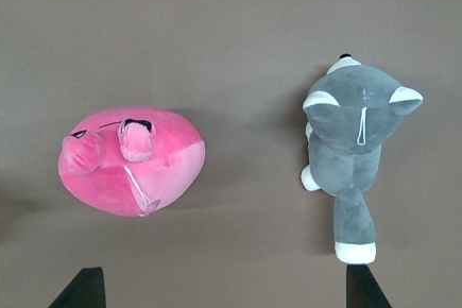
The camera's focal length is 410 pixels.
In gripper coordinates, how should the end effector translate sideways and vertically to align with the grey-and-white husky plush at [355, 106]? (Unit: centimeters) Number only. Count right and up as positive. +13.2, +4.3
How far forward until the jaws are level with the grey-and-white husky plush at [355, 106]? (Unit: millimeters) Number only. 320
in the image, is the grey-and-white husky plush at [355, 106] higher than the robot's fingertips yes
